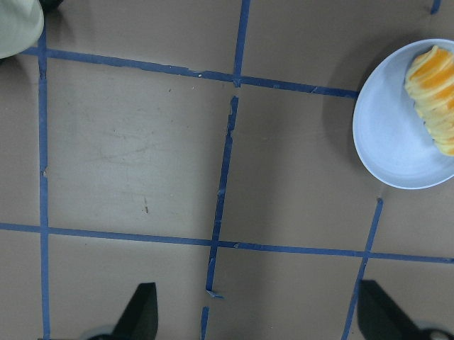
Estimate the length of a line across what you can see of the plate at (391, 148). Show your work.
Real span ≈ 19.2 cm
Edges: (403, 47), (403, 188)
Apparent span = 188 - 47 = 141 px
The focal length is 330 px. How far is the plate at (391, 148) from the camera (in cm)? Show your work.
Distance from the camera = focal length · real span / apparent span = 330 · 19.2 / 141 = 44.9 cm
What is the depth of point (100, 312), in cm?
50.7
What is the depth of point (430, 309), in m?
0.563
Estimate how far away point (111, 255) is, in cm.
48.2
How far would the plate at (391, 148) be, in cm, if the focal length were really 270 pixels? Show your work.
Distance from the camera = focal length · real span / apparent span = 270 · 19.2 / 141 = 36.8 cm
